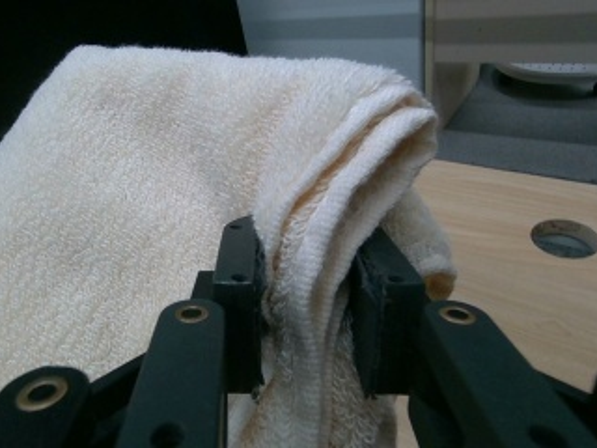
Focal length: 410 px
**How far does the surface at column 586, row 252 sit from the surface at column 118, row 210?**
about 37.3 centimeters

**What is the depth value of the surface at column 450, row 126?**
about 163.7 centimeters

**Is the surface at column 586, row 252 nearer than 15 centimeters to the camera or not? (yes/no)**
no

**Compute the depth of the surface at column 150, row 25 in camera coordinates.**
about 112.6 centimeters

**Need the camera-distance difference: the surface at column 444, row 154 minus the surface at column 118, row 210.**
about 139.2 centimeters

